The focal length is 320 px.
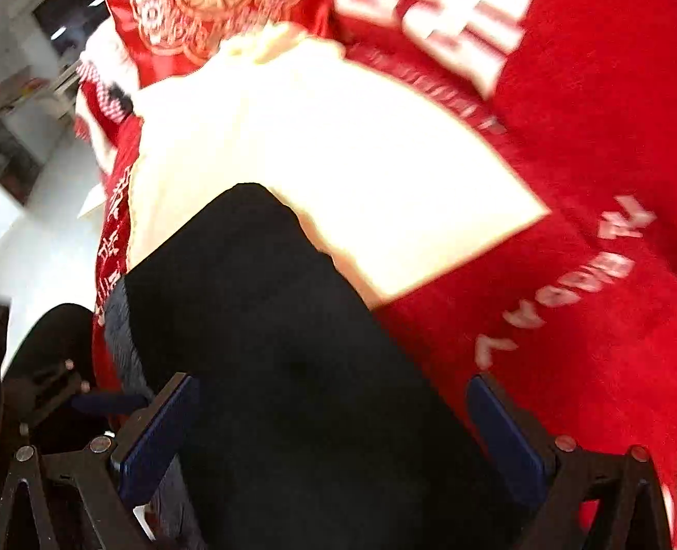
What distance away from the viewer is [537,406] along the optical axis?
0.505 feet

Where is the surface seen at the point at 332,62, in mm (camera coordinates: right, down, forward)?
(-7, -294, 366)

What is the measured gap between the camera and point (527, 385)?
0.547 feet

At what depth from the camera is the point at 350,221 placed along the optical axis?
242 millimetres

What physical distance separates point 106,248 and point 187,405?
12.12 inches

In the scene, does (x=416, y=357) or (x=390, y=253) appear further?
(x=390, y=253)

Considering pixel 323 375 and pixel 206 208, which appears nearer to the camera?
pixel 323 375

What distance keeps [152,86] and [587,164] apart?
65.4 cm

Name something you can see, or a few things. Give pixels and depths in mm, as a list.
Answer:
- pants (299, 398): 152 mm

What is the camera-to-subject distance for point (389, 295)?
211mm

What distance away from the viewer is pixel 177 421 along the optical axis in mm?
85

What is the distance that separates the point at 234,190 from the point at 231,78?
28.8 centimetres

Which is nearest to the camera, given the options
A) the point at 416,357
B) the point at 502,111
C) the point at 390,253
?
the point at 416,357

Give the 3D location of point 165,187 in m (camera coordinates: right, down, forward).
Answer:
(-0.183, -0.095, 0.292)

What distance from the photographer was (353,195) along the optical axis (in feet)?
0.83

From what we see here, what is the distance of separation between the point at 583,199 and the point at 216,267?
0.33 m

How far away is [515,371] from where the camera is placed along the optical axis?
0.578ft

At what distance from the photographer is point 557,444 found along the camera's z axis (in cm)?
6.1
